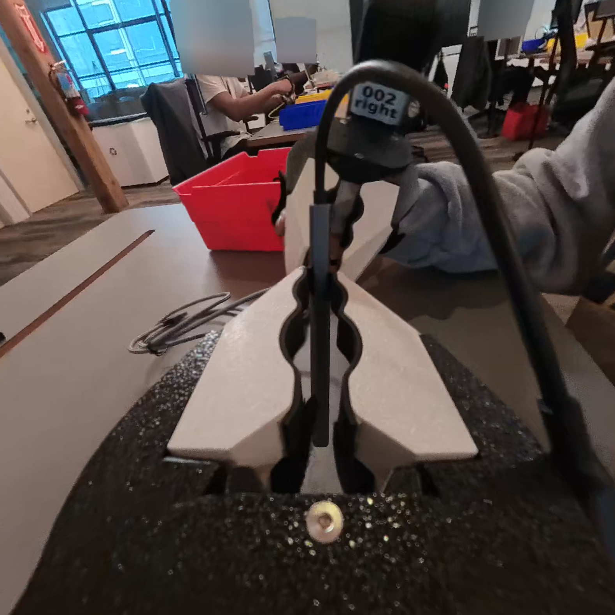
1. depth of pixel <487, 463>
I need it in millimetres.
Pixel <487, 463> sits about 61 mm away.
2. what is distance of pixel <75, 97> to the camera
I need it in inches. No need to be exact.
I'd say 112 in.
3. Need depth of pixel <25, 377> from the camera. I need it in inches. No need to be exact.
Roughly 13 in.
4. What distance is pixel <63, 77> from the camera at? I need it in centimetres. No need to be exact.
Looks like 274 cm.
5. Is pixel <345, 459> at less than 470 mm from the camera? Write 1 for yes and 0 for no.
1
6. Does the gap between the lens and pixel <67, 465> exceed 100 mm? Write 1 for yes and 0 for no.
1
